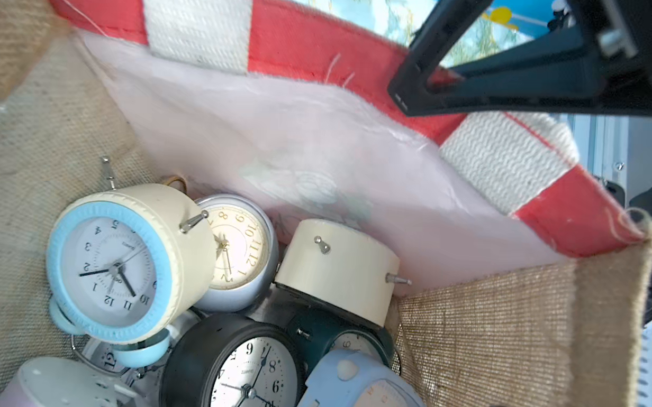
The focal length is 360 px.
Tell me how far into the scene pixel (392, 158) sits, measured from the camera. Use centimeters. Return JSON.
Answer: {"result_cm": 18.5}
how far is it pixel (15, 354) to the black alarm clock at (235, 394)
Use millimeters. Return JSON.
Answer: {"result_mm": 129}
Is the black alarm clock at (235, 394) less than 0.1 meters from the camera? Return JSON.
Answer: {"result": false}
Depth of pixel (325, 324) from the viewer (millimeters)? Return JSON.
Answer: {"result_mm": 267}
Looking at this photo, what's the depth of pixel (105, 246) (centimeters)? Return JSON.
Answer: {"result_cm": 20.1}
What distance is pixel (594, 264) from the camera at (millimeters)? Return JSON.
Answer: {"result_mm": 152}
